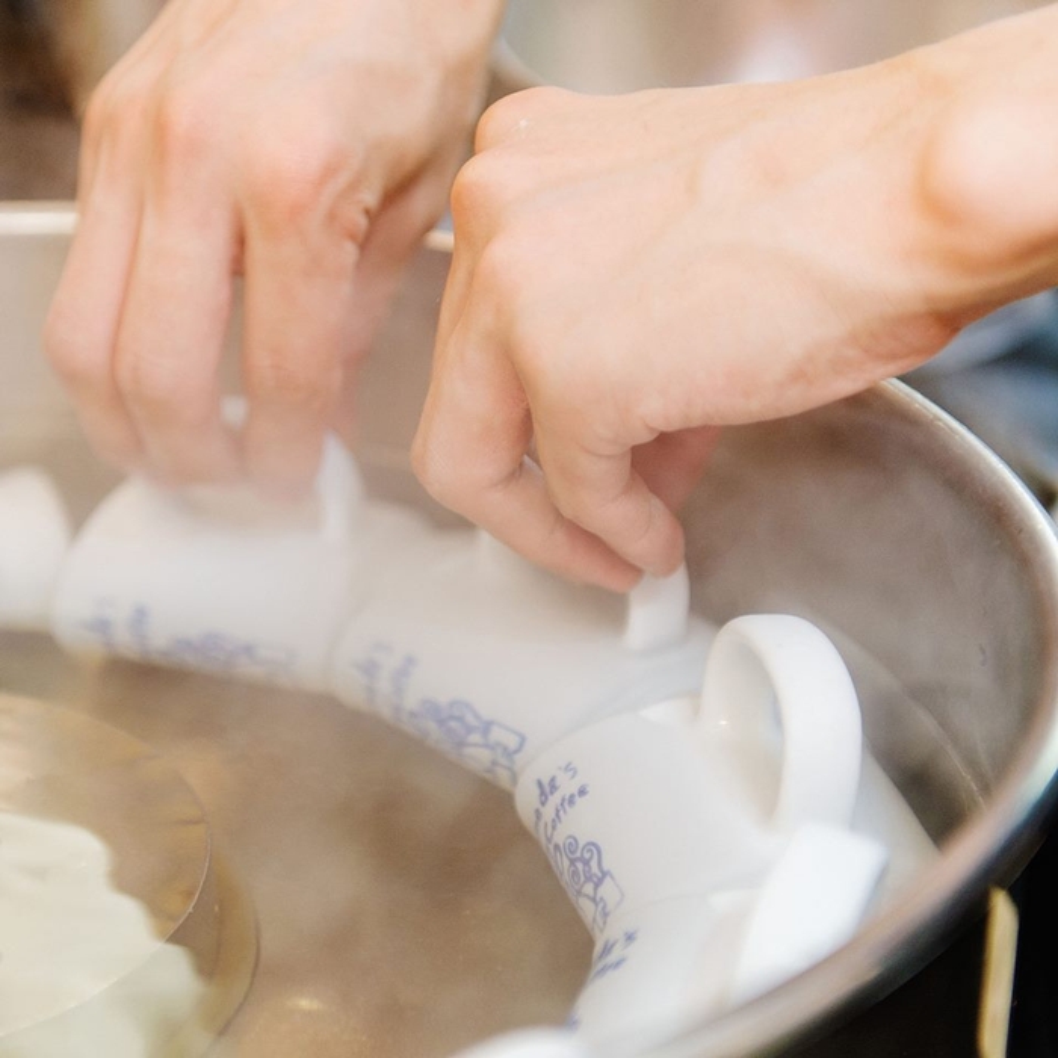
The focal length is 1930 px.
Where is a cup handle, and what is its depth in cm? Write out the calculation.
Location: (791, 705)
Opposite edges: (739, 617), (842, 825)
Size in pixels = √((842 − 739)² + (825 − 617)²) = 232 px
Physical size ≈ 4.2 cm
Depth = focal length × physical size / size in pixels = 1930 × 4.2 / 232 = 34.9 cm
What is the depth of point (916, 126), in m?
0.331
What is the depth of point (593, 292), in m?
0.353
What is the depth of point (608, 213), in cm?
35.9
